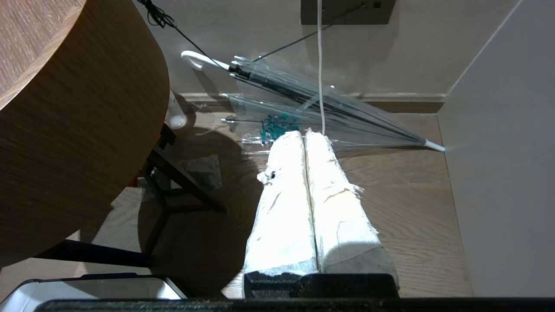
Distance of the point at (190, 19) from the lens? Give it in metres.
0.576 m.
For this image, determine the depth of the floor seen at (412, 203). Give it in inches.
28.7 in.
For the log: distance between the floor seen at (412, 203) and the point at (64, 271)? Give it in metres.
0.935 m.
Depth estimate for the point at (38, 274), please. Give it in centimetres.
73.5 cm.
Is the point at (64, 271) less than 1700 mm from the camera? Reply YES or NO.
YES.
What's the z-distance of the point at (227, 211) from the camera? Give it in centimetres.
77.6 cm.
